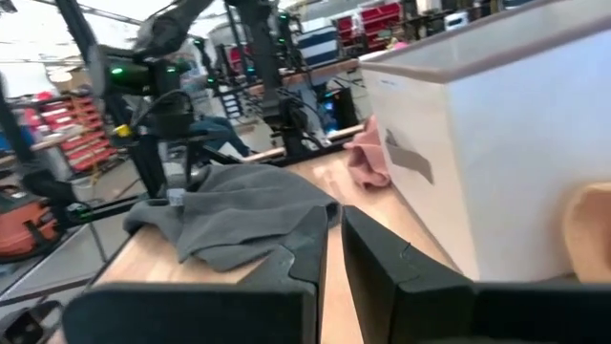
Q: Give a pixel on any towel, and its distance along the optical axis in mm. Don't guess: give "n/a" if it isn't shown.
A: (239, 210), 515 millimeters
